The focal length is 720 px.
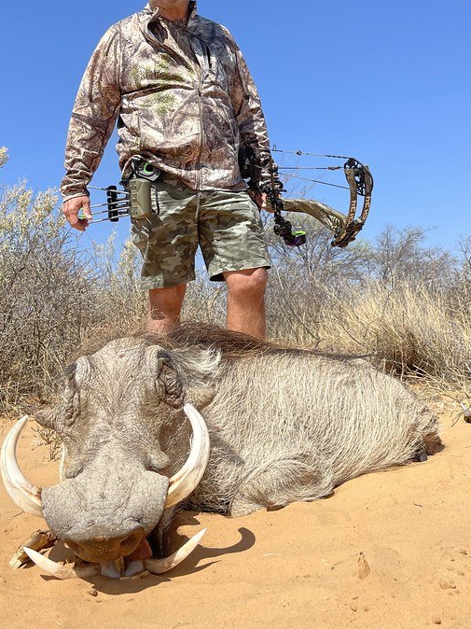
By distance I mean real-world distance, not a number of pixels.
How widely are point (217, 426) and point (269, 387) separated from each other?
0.44m

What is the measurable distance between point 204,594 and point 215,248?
8.07 feet

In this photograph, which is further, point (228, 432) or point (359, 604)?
point (228, 432)

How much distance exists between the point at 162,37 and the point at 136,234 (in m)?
1.29

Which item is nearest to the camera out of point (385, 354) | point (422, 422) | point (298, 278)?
point (422, 422)

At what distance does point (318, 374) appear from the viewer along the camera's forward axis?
408 centimetres

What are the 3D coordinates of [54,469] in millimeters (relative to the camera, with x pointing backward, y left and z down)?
(-4435, 1097, 934)

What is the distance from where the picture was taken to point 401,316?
22.3 feet

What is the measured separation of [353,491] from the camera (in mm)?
3586

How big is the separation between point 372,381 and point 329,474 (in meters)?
0.81

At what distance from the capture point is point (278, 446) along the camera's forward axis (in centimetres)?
365

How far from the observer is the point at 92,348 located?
3551 mm

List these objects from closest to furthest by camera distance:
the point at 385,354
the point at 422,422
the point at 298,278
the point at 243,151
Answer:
the point at 422,422 → the point at 243,151 → the point at 385,354 → the point at 298,278

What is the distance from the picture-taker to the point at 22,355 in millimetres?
6498

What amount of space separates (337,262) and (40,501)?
37.2ft

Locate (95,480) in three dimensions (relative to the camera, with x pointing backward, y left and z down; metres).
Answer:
(-2.48, 0.47, 0.56)

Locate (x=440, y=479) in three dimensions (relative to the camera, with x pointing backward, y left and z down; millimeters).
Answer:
(-3496, -977, 778)

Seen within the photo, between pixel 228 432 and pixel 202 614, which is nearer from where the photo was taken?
pixel 202 614

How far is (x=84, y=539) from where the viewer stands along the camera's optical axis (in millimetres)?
2334

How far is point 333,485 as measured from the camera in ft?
12.2

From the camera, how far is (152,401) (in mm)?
2987

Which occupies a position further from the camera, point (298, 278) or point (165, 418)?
point (298, 278)

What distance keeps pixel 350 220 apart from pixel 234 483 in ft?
7.36
